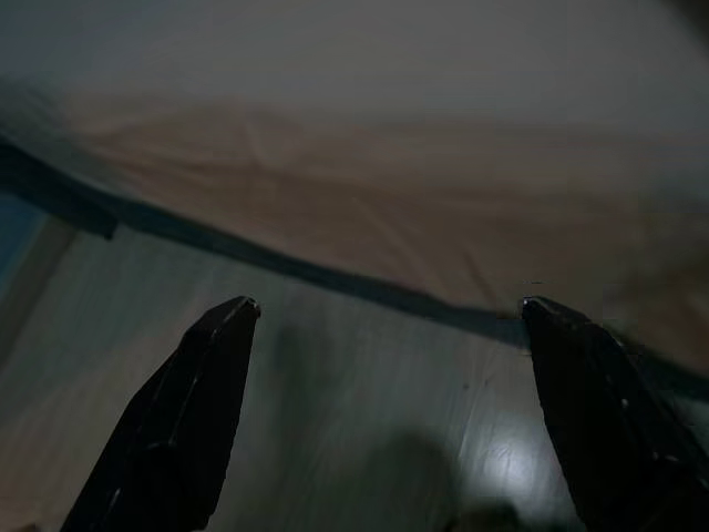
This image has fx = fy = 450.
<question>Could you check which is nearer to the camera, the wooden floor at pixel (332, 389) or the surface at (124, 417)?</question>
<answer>Should be the surface at (124, 417).</answer>
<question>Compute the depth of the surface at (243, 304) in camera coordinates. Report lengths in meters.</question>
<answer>Looks like 0.105m.</answer>
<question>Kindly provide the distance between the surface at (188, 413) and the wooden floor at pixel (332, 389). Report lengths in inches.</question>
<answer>roughly 23.0in</answer>
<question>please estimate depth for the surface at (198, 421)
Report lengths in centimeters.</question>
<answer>7.4cm or so.</answer>
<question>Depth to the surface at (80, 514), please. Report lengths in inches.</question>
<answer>The surface at (80, 514) sits about 2.4in away.</answer>
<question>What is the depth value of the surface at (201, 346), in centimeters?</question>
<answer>It's about 8.2cm away.</answer>
